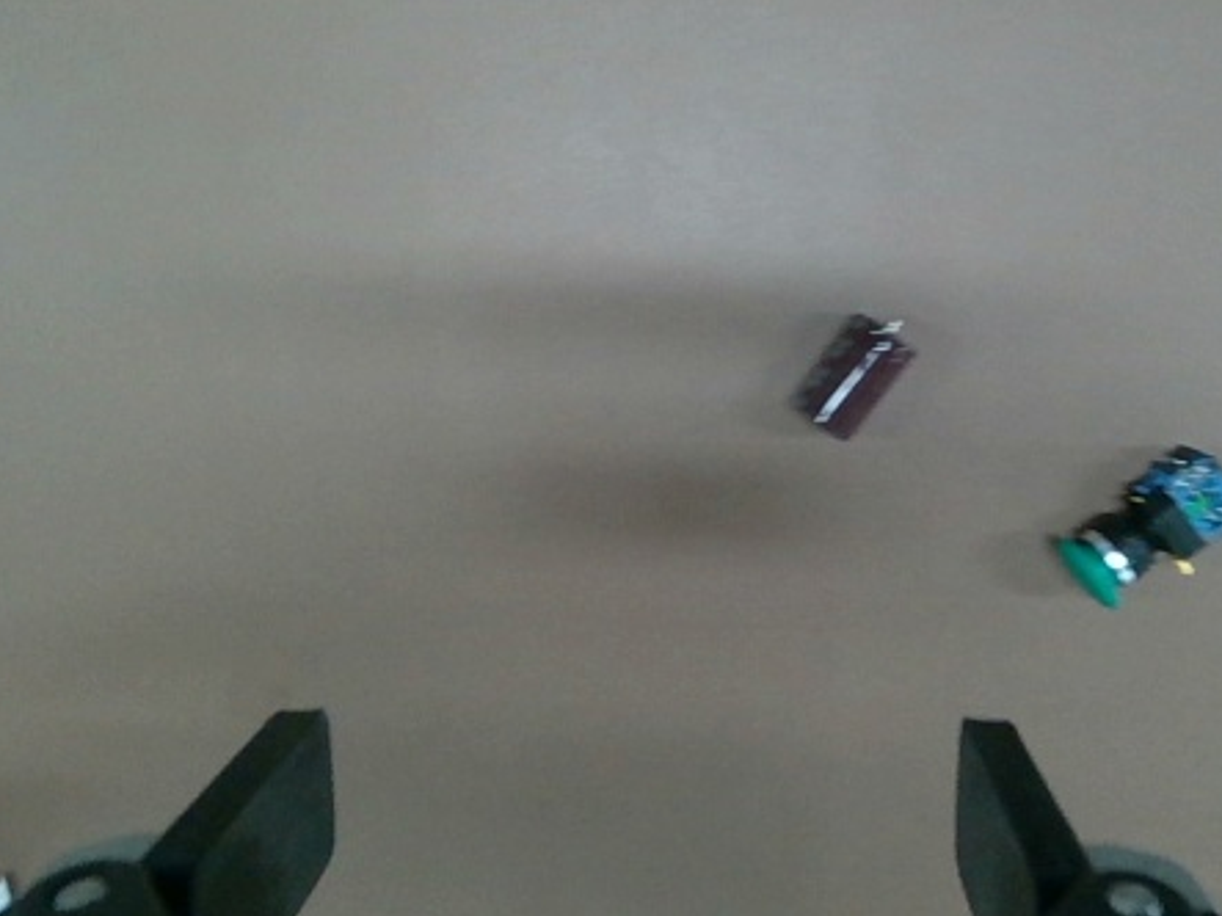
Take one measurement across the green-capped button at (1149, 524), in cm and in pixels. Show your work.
Real size ≈ 4.5 cm
Edge pixels: (1123, 491), (1188, 573)
Size in pixels = √((1188 - 1123)² + (573 - 491)²) = 105 px
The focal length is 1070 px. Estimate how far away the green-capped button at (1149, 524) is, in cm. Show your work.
Depth = focal length × real size / size in pixels = 1070 × 4.5 / 105 = 45.9 cm
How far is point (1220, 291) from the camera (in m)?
0.49
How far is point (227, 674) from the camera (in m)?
0.50
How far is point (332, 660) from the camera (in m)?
0.50
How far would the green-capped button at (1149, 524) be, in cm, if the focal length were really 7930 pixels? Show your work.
Depth = focal length × real size / size in pixels = 7930 × 4.5 / 105 = 339.9 cm
